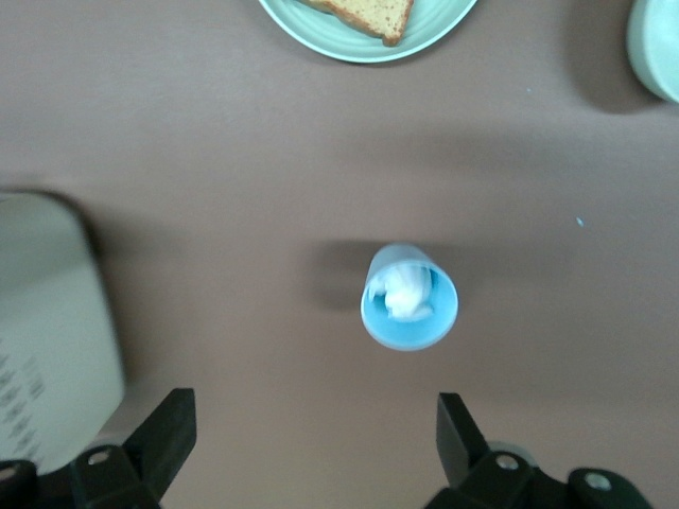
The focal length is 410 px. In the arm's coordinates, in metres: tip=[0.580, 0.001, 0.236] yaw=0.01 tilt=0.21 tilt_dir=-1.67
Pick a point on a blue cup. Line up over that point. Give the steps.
Blue cup: at (406, 336)
Where the gripper would land: (337, 248)
Offset right in the picture ≈ 0.060 m
Offset up in the picture ≈ -0.061 m
Picture right, in the arm's axes = (cos(yaw), sin(yaw)) = (cos(0.01), sin(0.01)) = (1.000, 0.010)
Picture up, in the arm's axes = (-sin(yaw), cos(yaw)) = (-0.010, 1.000)
Move = offset right * picture right + offset up * picture up = 0.060 * (1.000, 0.010) + (-0.061) * (-0.010, 1.000) = (0.061, -0.060) m
New position = tip + move = (0.580, 0.001) + (0.061, -0.060) = (0.641, -0.059) m
Length of the move = sqrt(0.061^2 + (-0.060)^2) = 0.086 m
Lined up already (within 0.02 m)? 0.086 >= 0.02, so no
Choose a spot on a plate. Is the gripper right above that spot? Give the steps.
Plate: at (319, 31)
Where the gripper would land: (337, 248)
Offset right in the picture ≈ -0.009 m
Offset up in the picture ≈ 0.187 m
Picture right, in the arm's axes = (cos(yaw), sin(yaw)) = (cos(0.01), sin(0.01)) = (1.000, 0.010)
Picture up, in the arm's axes = (-sin(yaw), cos(yaw)) = (-0.010, 1.000)
Move = offset right * picture right + offset up * picture up = -0.009 * (1.000, 0.010) + 0.187 * (-0.010, 1.000) = (-0.011, 0.187) m
New position = tip + move = (0.580, 0.001) + (-0.011, 0.187) = (0.569, 0.188) m
Length of the move = sqrt((-0.011)^2 + 0.187^2) = 0.187 m
Lined up (within 0.02 m)? 0.187 >= 0.02, so no
